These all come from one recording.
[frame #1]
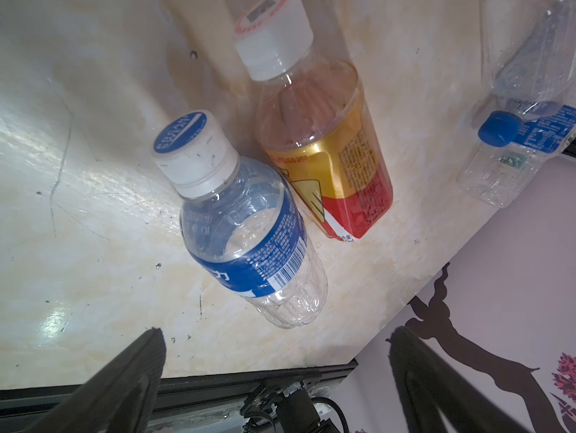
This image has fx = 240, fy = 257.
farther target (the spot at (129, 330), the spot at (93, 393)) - the spot at (129, 330)
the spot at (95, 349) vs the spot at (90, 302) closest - the spot at (90, 302)
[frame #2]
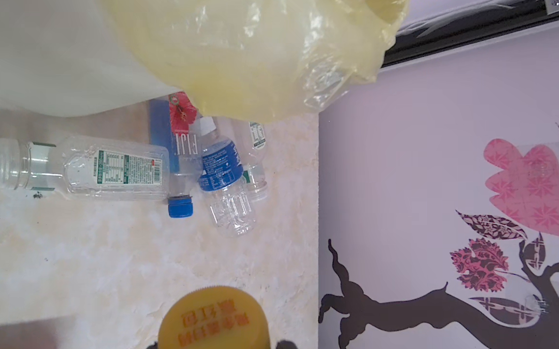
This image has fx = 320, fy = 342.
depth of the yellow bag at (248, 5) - 0.097 m
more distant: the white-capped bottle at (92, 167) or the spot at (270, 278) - the spot at (270, 278)
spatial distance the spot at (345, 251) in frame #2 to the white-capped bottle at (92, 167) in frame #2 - 0.619 m
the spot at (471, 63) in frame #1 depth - 0.227 m
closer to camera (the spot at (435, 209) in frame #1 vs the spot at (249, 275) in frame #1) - the spot at (249, 275) in frame #1
